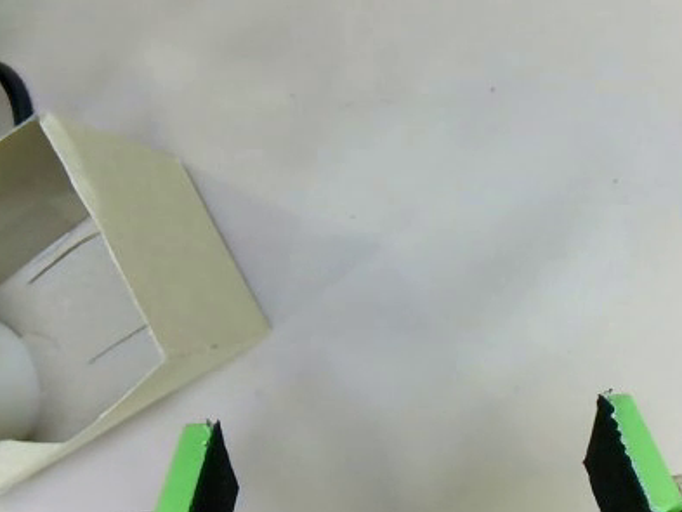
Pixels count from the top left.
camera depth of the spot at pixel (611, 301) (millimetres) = 221
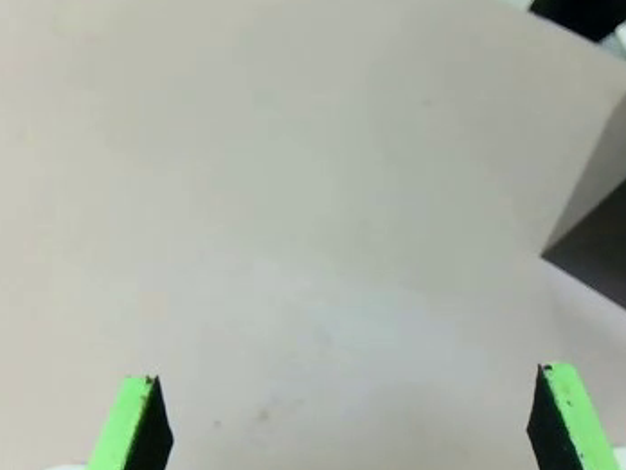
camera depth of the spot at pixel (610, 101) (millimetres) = 392
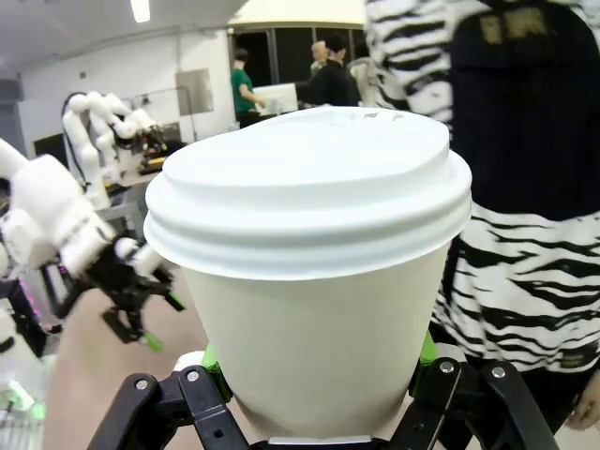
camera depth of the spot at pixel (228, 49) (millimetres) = 5805
